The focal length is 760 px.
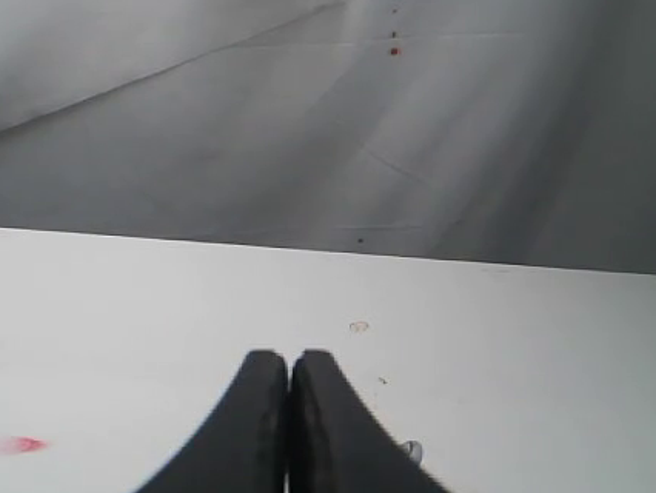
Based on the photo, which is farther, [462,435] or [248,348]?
[248,348]

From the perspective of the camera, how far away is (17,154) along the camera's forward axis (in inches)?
35.71

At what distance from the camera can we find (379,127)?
92.0 centimetres

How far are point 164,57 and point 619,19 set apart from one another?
0.518 metres

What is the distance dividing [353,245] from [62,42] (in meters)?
0.431

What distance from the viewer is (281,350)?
1.736 feet

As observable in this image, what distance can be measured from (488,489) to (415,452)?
4.5 centimetres

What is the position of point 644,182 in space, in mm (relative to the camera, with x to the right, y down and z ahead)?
(382, -78, 953)

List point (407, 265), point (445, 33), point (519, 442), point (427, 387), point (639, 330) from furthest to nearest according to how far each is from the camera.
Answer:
point (445, 33) > point (407, 265) > point (639, 330) > point (427, 387) > point (519, 442)

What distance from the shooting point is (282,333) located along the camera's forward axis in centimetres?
55.0

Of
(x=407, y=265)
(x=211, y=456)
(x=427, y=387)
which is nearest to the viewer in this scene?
(x=211, y=456)

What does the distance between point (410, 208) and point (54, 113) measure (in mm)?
451

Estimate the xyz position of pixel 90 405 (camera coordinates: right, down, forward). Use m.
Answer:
(-0.145, 0.097, 0.456)

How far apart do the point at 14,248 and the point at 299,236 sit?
416 millimetres

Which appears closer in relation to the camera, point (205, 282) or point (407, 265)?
point (205, 282)

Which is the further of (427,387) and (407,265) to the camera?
(407,265)

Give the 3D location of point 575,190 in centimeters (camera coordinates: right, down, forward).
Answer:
(30.2, -6.9, 95.7)

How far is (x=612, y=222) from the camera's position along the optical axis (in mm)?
974

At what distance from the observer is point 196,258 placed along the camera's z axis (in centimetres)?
64.5

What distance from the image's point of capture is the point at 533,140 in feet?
3.056

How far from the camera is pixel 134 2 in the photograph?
842mm

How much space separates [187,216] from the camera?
0.959 meters

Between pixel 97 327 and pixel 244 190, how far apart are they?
43.8 centimetres
